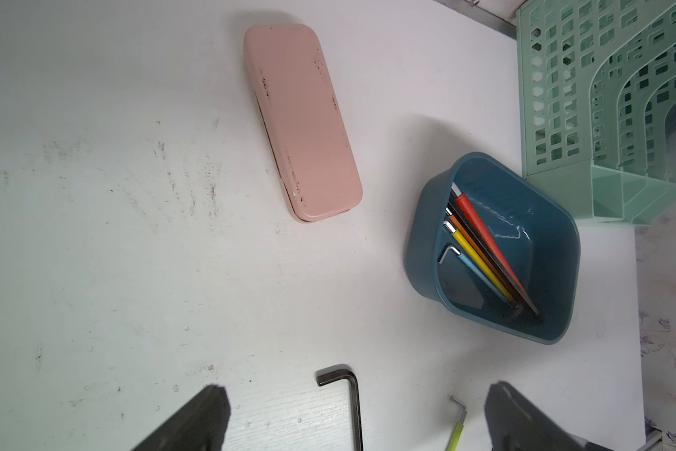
To center the pink case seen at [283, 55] on the gripper's axis, what sideways and vertical motion is required, in cm? Answer in a sentence. Answer: To aim the arm at the pink case, jog it 6.6cm to the left and 11.6cm up.
Which way is the green organiser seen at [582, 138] from the fingertips, left or right, and how far, in cm? Answer in a sentence. Answer: Measured left/right from the fingertips, the green organiser sits 29.5cm to the right.
From the jaws, how far left or right is the hex key, in cm? Answer in a sentence. Answer: The sideways correction needed to align the end effector with the hex key is 1.9cm to the left.
Along the gripper's forward direction, how far do the fingertips have left to the pink case, in cm? Answer in a sentence. Answer: Along the gripper's pointing direction, the pink case lies ahead of the fingertips by 22.3cm.
gripper pushed 19cm where it points... still short of the green organiser? Yes or no? Answer: yes
From the hand camera, give the green organiser's vertical offset from the gripper centerline. [cm] Answer in a sentence. Answer: According to the wrist camera, the green organiser sits relative to the claw's center line at 3.8cm up.
